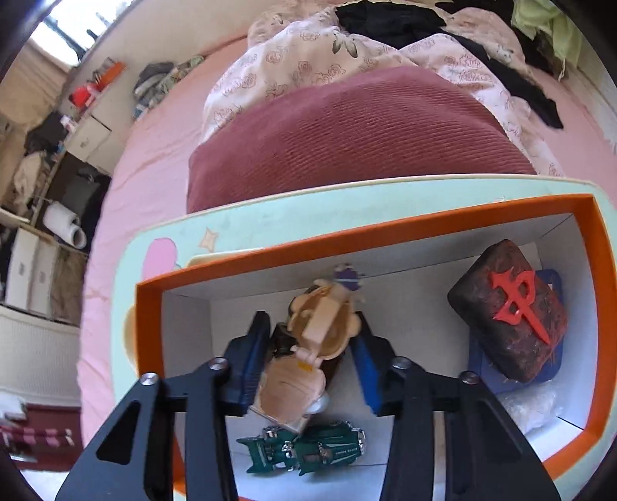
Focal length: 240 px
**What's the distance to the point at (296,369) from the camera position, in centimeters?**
9.1 centimeters

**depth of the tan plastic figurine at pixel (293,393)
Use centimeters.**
9.0 centimeters

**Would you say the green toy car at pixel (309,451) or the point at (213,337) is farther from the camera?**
the point at (213,337)

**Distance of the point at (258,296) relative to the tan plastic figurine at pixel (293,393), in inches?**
3.0 inches

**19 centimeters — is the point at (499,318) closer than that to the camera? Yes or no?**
yes

